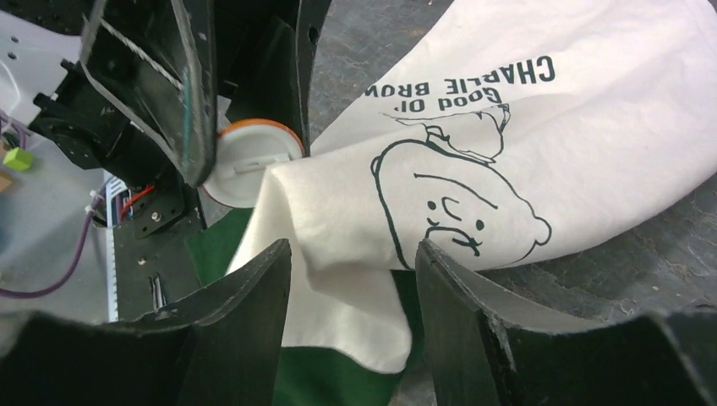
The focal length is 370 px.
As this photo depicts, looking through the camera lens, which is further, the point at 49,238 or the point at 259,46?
the point at 49,238

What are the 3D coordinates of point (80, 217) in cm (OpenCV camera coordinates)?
(-37.4, 1.8, 49.1)

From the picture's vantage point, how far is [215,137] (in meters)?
0.132

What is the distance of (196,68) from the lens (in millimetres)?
131

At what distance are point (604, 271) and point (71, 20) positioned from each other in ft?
1.308

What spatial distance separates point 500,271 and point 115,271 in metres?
0.411

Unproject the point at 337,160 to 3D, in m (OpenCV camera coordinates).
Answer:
(-0.009, -0.020, 0.168)

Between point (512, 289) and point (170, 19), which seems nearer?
point (170, 19)

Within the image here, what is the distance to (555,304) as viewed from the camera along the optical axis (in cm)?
26.1

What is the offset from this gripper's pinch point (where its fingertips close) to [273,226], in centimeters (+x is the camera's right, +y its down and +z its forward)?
(-3.3, -0.8, 0.3)

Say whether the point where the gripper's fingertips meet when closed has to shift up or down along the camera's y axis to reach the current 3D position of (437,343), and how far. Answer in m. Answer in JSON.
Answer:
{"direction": "down", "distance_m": 0.025}

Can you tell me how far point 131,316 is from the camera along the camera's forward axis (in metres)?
0.374

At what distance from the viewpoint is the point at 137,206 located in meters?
0.450

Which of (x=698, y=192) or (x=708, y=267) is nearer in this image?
(x=708, y=267)

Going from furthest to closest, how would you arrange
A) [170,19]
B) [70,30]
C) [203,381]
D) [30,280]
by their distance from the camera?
[30,280]
[70,30]
[170,19]
[203,381]

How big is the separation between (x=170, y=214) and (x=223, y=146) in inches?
13.20

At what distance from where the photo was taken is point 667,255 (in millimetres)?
253

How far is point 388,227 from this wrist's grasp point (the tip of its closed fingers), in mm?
26

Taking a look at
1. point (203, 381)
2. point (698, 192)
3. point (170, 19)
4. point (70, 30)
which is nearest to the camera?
point (203, 381)

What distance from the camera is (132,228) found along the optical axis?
1.442 ft

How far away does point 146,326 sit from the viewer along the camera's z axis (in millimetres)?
60

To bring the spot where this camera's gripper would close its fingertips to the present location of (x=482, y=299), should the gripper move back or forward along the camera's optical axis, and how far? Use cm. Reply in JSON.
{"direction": "back", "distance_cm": 6.5}

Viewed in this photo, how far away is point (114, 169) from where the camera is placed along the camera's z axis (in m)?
0.416

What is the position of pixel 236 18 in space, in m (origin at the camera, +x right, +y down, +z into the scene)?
(-0.059, -0.091, 0.178)

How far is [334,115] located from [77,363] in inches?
16.05

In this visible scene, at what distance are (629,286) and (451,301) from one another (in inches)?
9.09

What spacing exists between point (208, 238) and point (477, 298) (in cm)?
36.3
